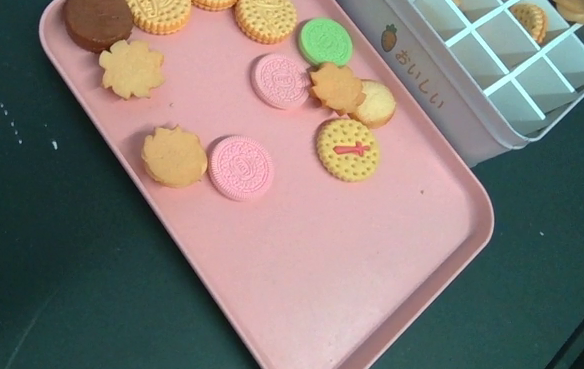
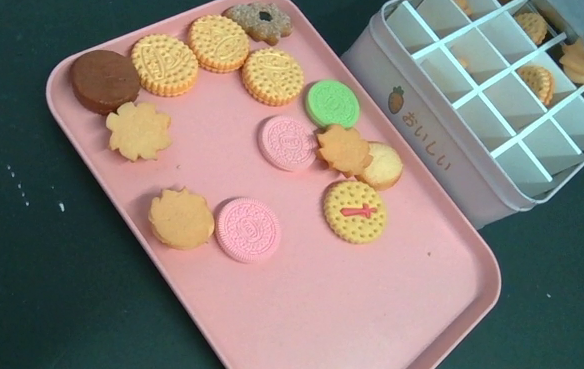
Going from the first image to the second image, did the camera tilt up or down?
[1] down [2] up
[2] up
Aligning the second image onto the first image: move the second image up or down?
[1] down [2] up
[2] up
